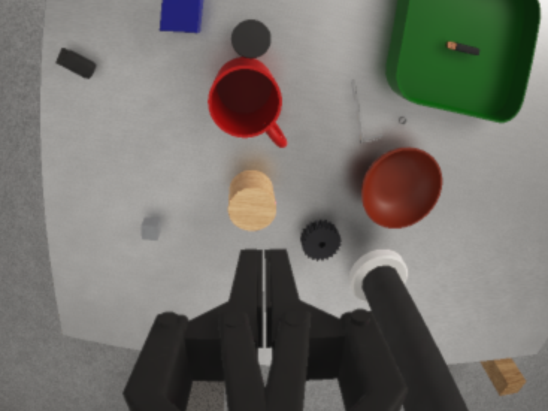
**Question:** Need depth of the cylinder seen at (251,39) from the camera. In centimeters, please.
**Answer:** 36.4 cm

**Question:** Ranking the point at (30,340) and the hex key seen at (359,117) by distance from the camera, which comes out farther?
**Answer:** The point at (30,340)

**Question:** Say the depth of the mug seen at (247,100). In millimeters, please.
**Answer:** 445 mm

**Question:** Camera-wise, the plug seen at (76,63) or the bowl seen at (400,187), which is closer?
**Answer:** The plug

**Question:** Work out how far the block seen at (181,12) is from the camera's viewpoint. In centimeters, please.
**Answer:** 36.3 cm

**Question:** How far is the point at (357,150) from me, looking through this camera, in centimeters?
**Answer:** 48.9 cm

